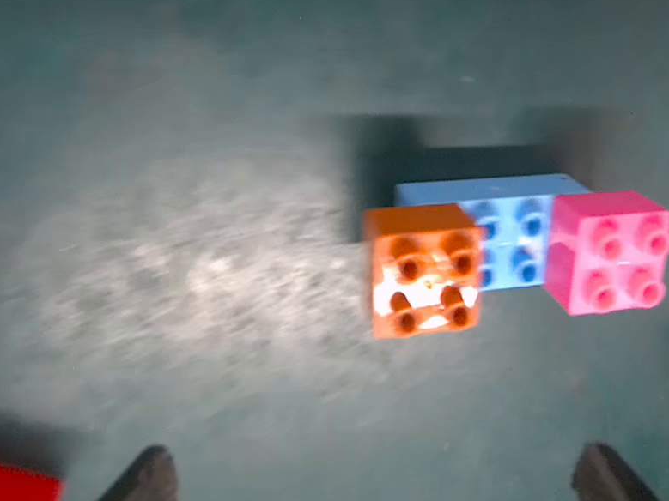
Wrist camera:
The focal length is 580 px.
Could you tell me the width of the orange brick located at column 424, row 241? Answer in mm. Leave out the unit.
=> 32
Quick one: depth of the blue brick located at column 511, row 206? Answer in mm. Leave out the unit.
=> 185
